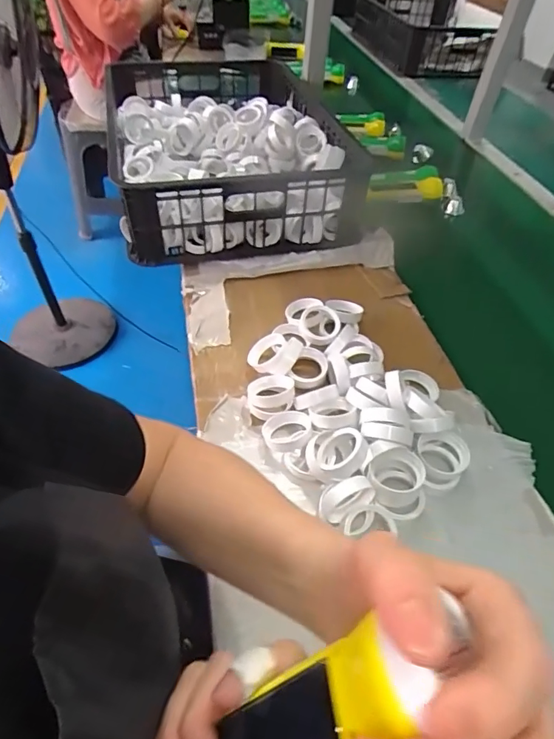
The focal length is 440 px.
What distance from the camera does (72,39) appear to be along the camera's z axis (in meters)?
1.566

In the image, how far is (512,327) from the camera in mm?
785

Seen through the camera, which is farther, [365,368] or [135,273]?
[135,273]

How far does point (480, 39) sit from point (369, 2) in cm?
52.4

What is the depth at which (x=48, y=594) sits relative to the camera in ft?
0.606

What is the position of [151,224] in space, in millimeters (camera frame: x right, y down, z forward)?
(-185, -214, 655)

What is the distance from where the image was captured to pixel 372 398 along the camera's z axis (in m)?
0.485

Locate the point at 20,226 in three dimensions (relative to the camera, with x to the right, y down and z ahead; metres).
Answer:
(-0.788, -0.438, 1.367)

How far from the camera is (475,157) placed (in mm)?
1068

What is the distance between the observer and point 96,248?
2124 millimetres

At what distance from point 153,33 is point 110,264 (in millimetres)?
956

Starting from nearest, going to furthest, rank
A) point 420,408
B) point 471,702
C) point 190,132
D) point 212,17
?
point 471,702, point 420,408, point 190,132, point 212,17

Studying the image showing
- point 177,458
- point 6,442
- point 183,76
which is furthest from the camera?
point 183,76

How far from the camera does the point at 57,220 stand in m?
2.118

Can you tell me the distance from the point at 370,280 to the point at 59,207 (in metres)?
1.922

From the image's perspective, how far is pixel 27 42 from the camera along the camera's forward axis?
3.258 ft

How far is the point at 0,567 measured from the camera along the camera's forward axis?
17.4cm

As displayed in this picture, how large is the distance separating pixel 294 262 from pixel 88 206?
1.688 meters

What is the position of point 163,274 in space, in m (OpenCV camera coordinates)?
(-0.520, -0.431, 2.028)

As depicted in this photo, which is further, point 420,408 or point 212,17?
point 212,17

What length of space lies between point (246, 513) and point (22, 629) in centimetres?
13.4

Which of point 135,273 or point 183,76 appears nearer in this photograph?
point 183,76

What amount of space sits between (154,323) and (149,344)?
2.132 feet
